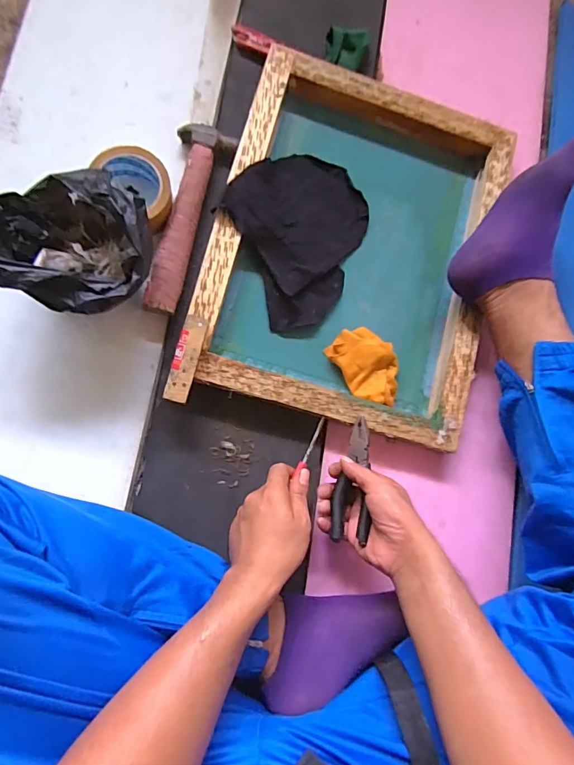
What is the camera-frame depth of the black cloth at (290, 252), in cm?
59.7
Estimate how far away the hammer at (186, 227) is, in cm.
57.9
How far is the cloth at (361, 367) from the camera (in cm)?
59.1
